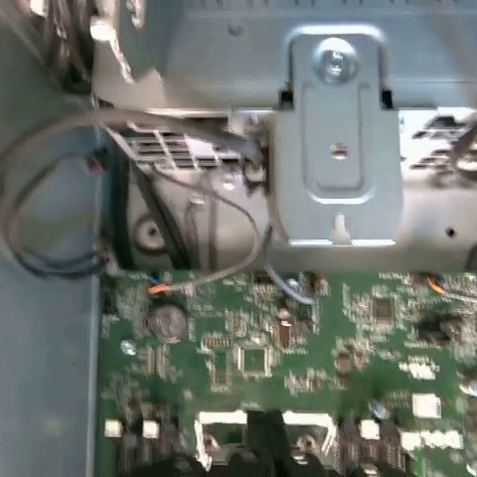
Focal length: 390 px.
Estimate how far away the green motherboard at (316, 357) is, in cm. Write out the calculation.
Physical span ~ 9.9 cm
Opposite edges: (316, 451), (317, 274)
Span in pixels = sqrt((317 - 316)**2 + (451 - 274)**2) = 177 px
Depth = focal length * physical span / span in pixels = 390 * 9.9 / 177 = 21.8 cm
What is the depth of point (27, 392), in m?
0.15
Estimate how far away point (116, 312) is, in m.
0.22
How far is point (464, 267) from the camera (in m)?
0.24
